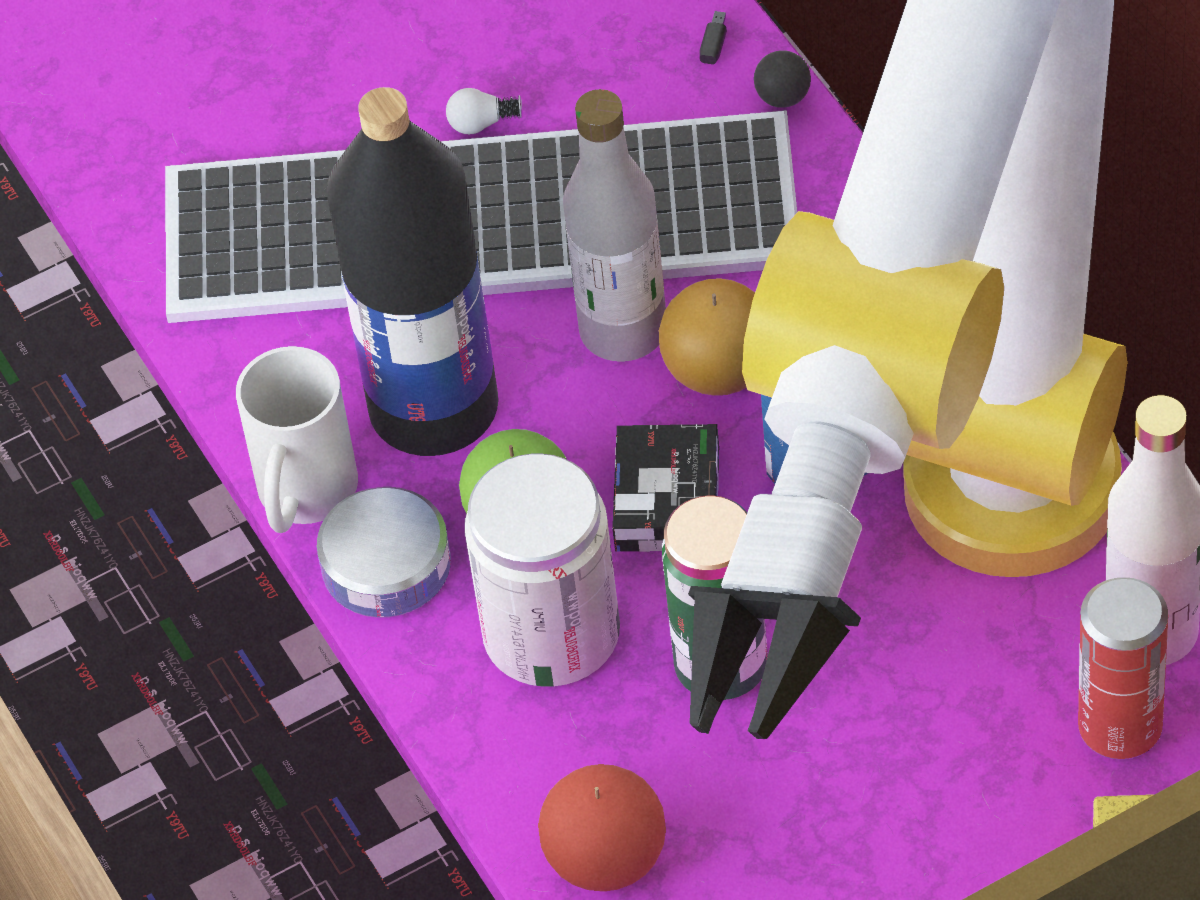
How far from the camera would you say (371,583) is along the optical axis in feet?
9.863

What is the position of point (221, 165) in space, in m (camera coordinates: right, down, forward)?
(-0.263, -0.198, 3.245)

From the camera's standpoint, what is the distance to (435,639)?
302.0 cm

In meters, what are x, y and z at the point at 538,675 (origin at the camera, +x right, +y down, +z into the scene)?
(-0.039, 0.144, 2.976)

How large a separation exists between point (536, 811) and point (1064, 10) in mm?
624

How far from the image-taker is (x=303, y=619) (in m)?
3.881

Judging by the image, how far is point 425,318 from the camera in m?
2.984

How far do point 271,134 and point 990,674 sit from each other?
67.4 centimetres

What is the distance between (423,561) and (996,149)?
23.04 inches

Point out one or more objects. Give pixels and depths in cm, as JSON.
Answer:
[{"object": "ball", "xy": [782, 79], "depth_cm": 322.7}, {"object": "bottle", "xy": [612, 237], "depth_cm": 303.0}]

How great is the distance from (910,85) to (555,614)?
1.612 ft

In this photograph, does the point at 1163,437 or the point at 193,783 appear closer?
the point at 1163,437

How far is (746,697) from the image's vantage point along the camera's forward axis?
297.7 cm

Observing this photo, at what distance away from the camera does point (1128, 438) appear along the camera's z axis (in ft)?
12.792

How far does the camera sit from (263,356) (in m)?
3.031

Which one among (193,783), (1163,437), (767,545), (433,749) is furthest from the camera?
(193,783)

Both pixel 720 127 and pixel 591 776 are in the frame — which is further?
pixel 720 127

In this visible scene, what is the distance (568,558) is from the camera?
2.884m
